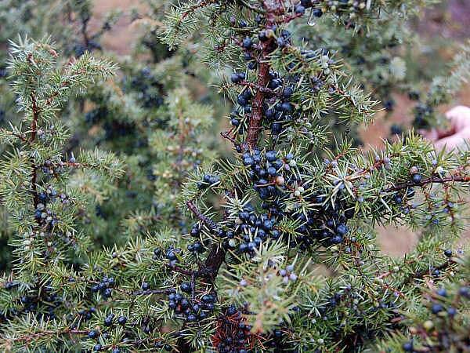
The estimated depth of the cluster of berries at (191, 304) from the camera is 51.2 cm.
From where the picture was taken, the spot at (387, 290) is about 52.1 cm away.
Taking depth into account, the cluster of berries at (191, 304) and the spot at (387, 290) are 14.5 cm apart.
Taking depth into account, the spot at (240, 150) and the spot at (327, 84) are 7.9 cm apart.
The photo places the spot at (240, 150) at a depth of 51.9 cm.
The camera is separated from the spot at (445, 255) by 52.0 cm.
